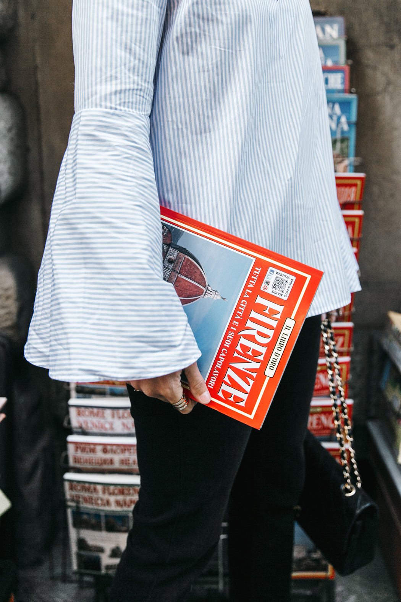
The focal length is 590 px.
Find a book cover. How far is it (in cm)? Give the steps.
Location: (235, 312)
Endpoints: (206, 225), (260, 425)
Apparent size = sqrt((260 - 206)^2 + (425 - 225)^2) = 207 px
Real size ≈ 21.1 cm
Depth = focal length * real size / apparent size = 590 * 21.1 / 207 = 60.1 cm
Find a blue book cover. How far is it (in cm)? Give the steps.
Location: (343, 123)
Endpoints: (341, 94), (349, 171)
Apparent size = sqrt((349 - 341)^2 + (171 - 94)^2) = 77 px
Real size ≈ 13.7 cm
Depth = focal length * real size / apparent size = 590 * 13.7 / 77 = 105.0 cm
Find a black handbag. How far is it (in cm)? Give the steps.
Location: (337, 488)
Endpoints: (324, 320), (344, 573)
Apparent size = sqrt((344 - 324)^2 + (573 - 320)^2) = 254 px
Real size ≈ 36.0 cm
Depth = focal length * real size / apparent size = 590 * 36.0 / 254 = 83.6 cm
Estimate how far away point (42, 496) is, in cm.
113.4
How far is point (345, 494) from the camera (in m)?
0.835
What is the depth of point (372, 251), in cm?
130.1
